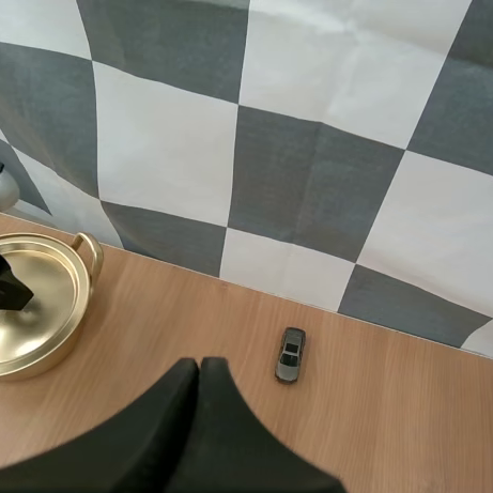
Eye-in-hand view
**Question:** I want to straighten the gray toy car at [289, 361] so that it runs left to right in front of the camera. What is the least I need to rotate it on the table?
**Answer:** 77°.

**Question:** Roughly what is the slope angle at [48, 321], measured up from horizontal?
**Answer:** 4°.

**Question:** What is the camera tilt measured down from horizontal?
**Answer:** 53°.

